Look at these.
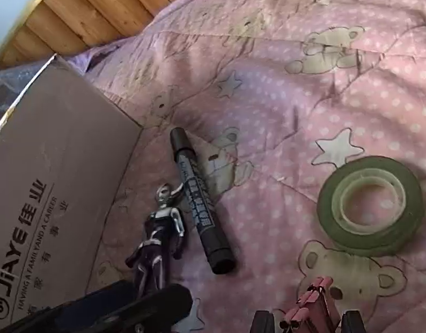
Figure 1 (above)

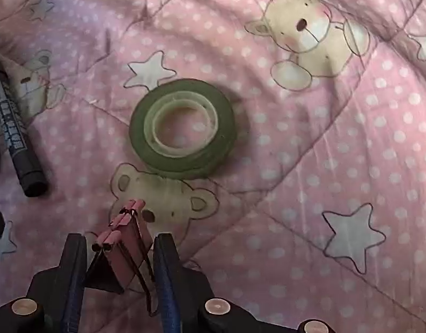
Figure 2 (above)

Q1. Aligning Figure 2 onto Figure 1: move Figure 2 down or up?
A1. down

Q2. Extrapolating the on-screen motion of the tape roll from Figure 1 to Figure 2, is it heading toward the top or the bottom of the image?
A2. the top

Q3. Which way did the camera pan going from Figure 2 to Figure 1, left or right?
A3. left

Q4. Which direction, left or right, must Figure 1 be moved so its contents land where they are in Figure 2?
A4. left

